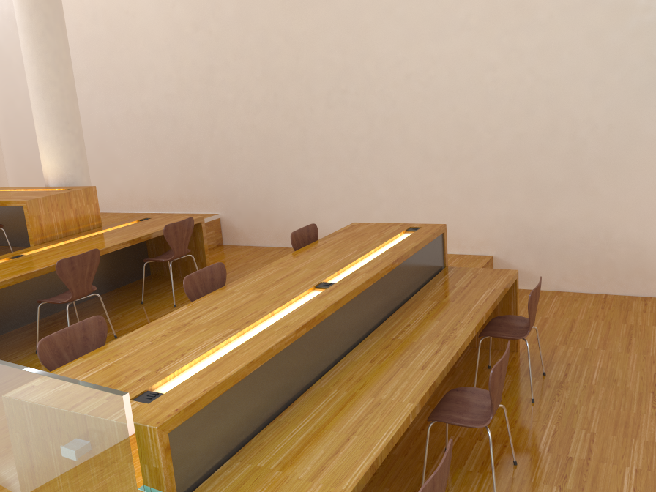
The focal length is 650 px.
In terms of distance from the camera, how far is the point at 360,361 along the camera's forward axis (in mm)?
3279

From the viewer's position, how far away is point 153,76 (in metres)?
7.52

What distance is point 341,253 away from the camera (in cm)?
421

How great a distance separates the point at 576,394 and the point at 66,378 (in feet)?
10.2

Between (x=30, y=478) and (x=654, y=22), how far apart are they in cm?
530

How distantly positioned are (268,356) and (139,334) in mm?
690

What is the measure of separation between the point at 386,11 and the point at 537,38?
1.41 metres

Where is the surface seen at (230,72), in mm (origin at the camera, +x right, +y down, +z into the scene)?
(-1065, -1886, 7033)

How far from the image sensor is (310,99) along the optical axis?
21.9 ft

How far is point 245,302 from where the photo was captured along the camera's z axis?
3.36 meters

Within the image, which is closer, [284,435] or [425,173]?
[284,435]

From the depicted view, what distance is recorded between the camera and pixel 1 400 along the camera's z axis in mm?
2363

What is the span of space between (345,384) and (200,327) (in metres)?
0.73

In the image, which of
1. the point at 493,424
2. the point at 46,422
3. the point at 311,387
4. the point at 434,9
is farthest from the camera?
the point at 434,9

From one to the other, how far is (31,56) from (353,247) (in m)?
3.74

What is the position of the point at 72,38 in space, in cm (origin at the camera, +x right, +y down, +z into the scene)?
(-317, -257, 795)

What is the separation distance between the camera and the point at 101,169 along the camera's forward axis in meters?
8.25

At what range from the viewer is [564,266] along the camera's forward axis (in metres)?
5.92

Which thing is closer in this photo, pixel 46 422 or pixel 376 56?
pixel 46 422

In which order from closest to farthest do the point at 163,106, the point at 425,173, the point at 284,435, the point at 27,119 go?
1. the point at 284,435
2. the point at 425,173
3. the point at 163,106
4. the point at 27,119

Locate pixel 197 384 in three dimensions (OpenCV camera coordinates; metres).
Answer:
(-0.49, 0.51, 2.41)

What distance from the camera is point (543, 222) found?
5.91 m
